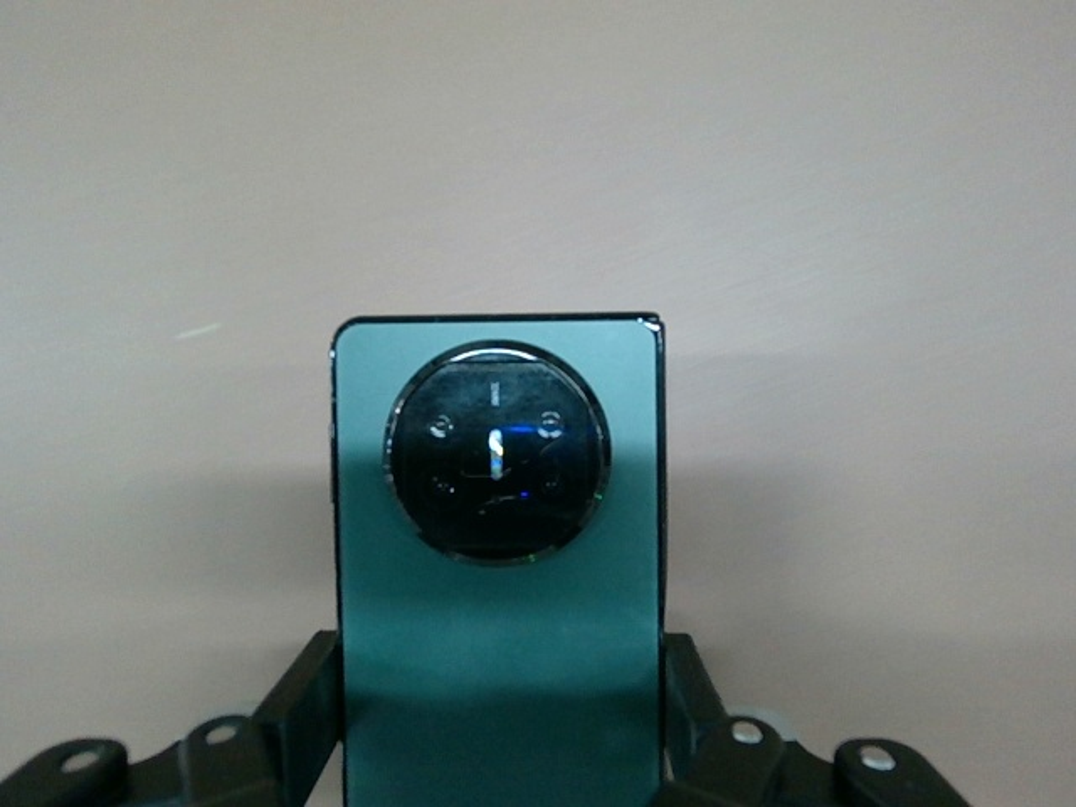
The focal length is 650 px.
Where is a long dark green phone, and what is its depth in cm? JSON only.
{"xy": [498, 441], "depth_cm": 12.8}
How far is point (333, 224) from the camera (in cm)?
18.7
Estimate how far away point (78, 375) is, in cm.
18.9
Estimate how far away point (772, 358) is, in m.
0.183
